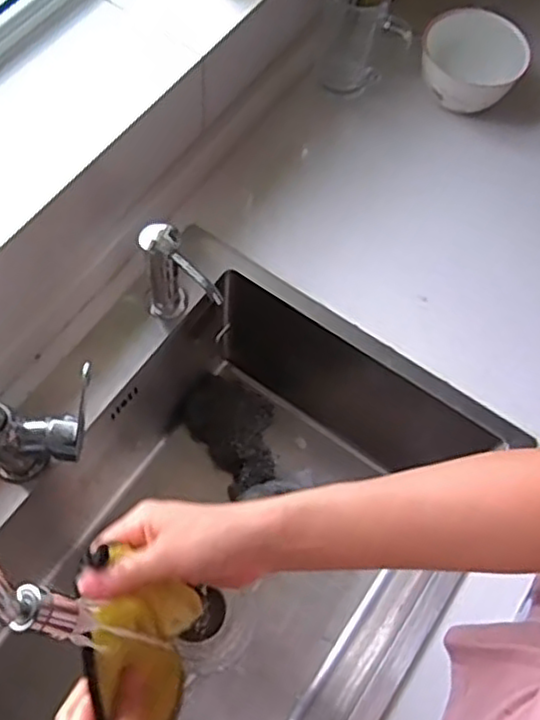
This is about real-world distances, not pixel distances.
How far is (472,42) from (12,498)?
2.398ft

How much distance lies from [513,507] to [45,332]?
19.69 inches

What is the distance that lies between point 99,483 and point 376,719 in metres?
0.391

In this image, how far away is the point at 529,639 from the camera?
1.573ft

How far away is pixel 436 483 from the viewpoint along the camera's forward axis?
448 millimetres

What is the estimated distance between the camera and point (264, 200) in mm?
1117

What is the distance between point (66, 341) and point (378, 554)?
0.431 m

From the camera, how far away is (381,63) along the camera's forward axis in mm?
889

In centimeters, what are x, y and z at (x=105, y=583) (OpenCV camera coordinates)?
(-10.7, 14.5, 43.7)

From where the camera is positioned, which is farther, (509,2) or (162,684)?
(509,2)

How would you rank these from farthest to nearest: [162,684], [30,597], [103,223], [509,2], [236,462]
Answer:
1. [509,2]
2. [236,462]
3. [103,223]
4. [162,684]
5. [30,597]

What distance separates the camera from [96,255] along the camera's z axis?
750mm

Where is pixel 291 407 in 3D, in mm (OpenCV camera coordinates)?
(26, 66, 914)

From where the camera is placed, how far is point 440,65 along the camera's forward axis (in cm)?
85.2

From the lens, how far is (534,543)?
437mm

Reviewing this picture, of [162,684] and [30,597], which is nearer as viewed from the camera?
[30,597]

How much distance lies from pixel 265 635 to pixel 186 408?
291 mm

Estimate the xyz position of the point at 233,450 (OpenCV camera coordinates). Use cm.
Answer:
(-4.7, 11.6, 86.0)

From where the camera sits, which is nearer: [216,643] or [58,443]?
[58,443]

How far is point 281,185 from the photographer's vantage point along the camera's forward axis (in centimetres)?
107.8

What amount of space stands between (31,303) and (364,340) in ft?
1.154

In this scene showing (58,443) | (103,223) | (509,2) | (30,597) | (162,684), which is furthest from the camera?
(509,2)

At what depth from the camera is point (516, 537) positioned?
437mm
